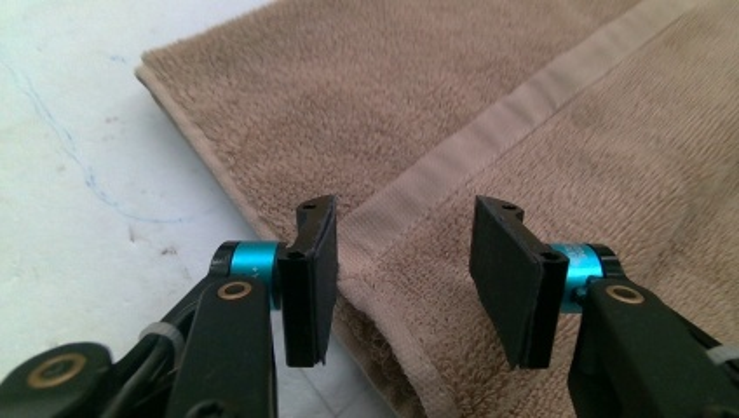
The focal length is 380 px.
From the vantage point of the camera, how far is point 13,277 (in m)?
0.123

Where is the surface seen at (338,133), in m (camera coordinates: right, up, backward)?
(-0.012, 0.029, -0.144)

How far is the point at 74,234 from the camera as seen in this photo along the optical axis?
0.130 metres

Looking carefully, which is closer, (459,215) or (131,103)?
(459,215)

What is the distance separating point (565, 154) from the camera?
0.152 m

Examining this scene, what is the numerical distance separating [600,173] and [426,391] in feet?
0.357

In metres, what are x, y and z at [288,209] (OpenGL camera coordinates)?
(-0.025, 0.000, -0.118)

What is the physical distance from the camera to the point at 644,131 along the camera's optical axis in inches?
6.44

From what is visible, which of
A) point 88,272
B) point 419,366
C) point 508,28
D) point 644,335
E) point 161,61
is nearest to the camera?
point 644,335

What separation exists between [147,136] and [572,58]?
194mm

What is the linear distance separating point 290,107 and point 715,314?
16.0 centimetres

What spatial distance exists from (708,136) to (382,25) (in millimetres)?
152

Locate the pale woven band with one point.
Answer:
[513,108]

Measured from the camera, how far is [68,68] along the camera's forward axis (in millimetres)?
163

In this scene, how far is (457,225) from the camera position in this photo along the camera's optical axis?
0.124m

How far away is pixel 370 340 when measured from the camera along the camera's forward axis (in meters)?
0.098

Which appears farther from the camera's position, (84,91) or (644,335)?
(84,91)

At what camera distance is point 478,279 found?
0.098m
